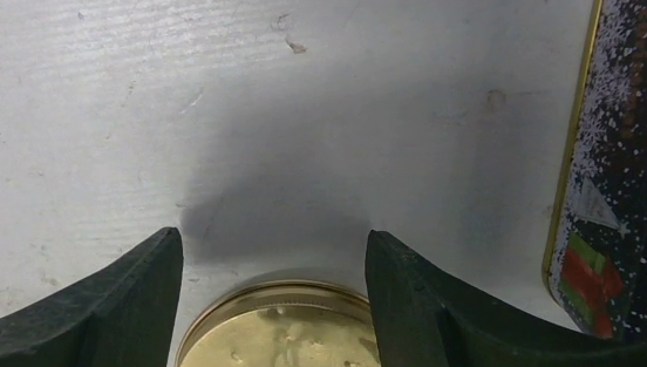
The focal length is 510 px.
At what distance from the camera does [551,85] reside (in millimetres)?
140

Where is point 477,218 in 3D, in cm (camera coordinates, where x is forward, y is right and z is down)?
(15.3, 4.5, 1.0)

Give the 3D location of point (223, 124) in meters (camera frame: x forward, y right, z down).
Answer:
(0.143, -0.029, -0.017)

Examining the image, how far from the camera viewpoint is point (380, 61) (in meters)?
0.138

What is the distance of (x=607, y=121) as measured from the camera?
12.6 centimetres

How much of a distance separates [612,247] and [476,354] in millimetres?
70

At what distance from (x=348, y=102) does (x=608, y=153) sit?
0.064 m

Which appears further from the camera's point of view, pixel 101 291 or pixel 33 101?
pixel 33 101

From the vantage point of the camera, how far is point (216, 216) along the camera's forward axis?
15.2cm

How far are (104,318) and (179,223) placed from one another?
0.074 m

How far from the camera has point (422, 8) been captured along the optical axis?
133 millimetres

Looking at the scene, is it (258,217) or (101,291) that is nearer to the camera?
(101,291)

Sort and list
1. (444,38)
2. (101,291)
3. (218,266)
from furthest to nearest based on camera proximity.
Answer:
(218,266)
(444,38)
(101,291)

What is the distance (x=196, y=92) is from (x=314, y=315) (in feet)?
0.239

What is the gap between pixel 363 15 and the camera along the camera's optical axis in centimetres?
13.4

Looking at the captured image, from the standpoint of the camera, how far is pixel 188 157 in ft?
0.479

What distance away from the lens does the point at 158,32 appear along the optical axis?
0.134 meters

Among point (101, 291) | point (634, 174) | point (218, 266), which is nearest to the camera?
point (101, 291)

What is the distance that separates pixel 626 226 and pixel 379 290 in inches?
2.23

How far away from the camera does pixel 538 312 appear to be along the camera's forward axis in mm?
163

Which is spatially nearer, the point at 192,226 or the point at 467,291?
the point at 467,291

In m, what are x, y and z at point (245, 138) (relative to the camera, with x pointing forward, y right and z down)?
(0.145, -0.023, -0.013)

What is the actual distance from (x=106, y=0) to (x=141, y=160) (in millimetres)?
45
